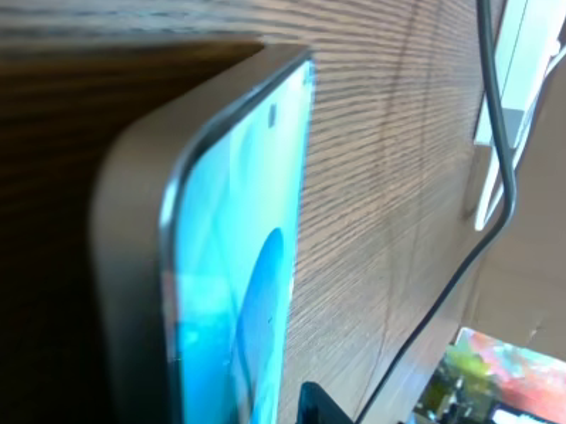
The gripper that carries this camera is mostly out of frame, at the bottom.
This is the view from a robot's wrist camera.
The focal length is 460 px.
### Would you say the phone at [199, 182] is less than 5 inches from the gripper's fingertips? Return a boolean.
True

